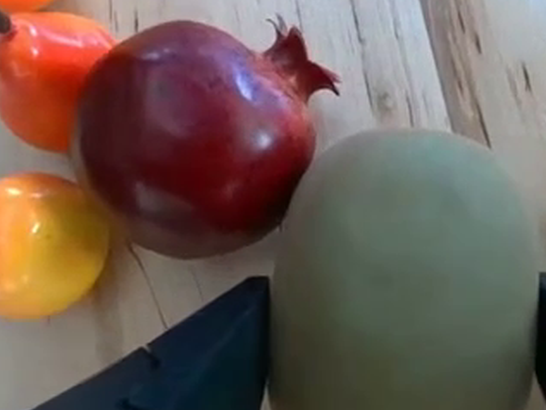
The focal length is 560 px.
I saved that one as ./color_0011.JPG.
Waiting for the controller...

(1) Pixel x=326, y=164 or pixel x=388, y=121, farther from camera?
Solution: Pixel x=388, y=121
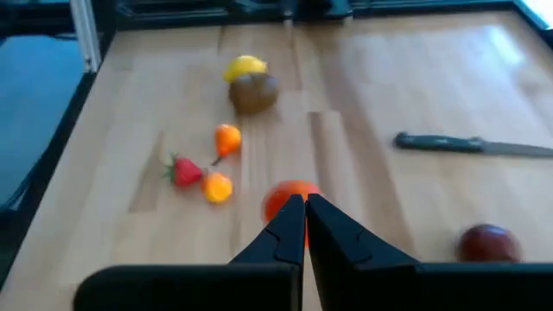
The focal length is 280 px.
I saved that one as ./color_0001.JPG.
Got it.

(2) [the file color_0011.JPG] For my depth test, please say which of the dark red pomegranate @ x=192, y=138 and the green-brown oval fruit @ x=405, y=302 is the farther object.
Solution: The dark red pomegranate
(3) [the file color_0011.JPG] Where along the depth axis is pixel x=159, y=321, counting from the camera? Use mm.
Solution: Approximately 142 mm
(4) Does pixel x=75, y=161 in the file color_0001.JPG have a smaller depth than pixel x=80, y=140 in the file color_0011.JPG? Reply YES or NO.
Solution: NO
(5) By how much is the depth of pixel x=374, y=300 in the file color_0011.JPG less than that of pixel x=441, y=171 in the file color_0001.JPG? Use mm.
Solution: 248 mm
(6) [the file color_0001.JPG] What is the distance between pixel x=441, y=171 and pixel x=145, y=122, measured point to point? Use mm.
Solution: Approximately 384 mm
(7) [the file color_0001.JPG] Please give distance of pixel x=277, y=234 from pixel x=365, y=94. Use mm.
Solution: Approximately 370 mm
